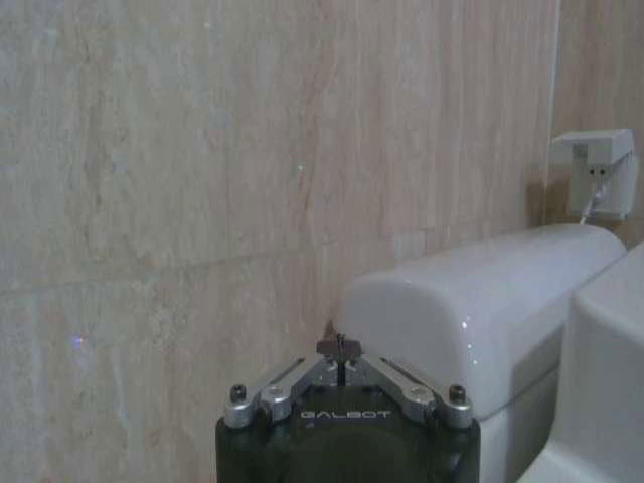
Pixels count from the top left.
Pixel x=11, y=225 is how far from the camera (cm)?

I'd say 18.7 centimeters.

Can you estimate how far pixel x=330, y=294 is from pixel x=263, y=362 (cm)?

8.7 centimeters

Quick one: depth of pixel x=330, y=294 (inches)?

Close to 13.2 inches.

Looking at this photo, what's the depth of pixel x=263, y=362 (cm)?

28.9 centimeters from the camera.

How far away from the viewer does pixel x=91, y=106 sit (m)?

Around 0.209 meters.

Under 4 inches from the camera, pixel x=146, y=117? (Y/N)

N

